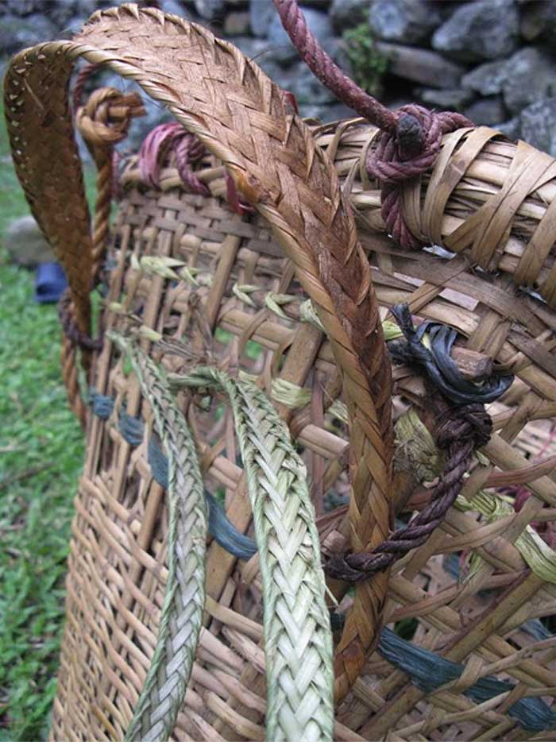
(1) Could you estimate how far the dark teal woven strip seen at (162, 475) is from the camera?
Solution: 67.6 cm
(2) Which of the spot at (13, 83) or the tied knot on strap seen at (449, 438) is the shorter distance from the camera?
Solution: The tied knot on strap seen at (449, 438)
(3) Give the depth of the pink dyed cord seen at (183, 162) relative to the camera.
Solution: 70.0 cm
(4) Does the camera see the rope knot seen at (407, 160) at a greater distance than the spot at (353, 49)? Write 1 for yes and 0 for no.
Solution: 0
(5) Let me know the depth of the gray rock seen at (422, 66).
Solution: 220.8 cm
(6) Tell me if the knotted rope seen at (99, 144) is nearer to the camera than 110 cm. Write 1 for yes and 0 for no.
Solution: 1
(7) Identify the one closer to the camera: the spot at (499, 59) or the spot at (496, 323).
Solution: The spot at (496, 323)
(8) How long would a straight line from the knotted rope seen at (99, 144) to the tied knot on strap seen at (449, 438) be?
Solution: 38.7 cm
